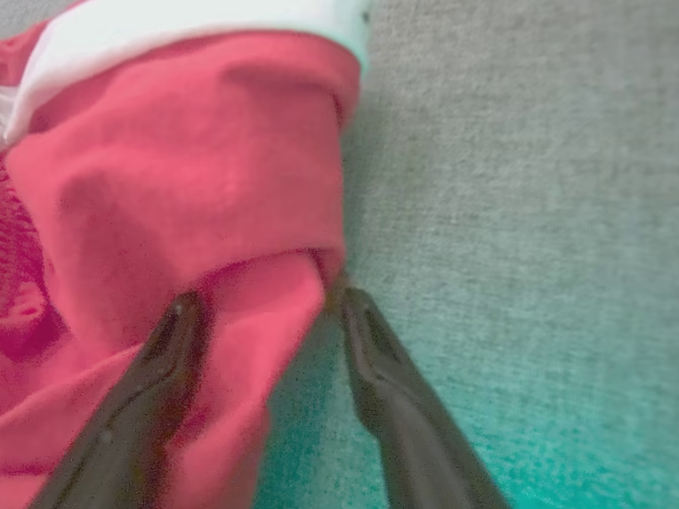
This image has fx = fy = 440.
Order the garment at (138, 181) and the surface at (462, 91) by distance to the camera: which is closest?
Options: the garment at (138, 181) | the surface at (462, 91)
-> the garment at (138, 181)
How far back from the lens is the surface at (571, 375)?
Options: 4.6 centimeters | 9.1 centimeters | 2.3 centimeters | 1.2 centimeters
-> 9.1 centimeters
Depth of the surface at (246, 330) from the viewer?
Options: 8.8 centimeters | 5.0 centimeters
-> 8.8 centimeters
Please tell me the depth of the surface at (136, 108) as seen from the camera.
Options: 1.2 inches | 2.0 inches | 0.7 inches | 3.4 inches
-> 3.4 inches
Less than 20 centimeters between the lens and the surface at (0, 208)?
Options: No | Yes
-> Yes
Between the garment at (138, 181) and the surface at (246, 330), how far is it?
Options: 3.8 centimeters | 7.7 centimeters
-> 3.8 centimeters
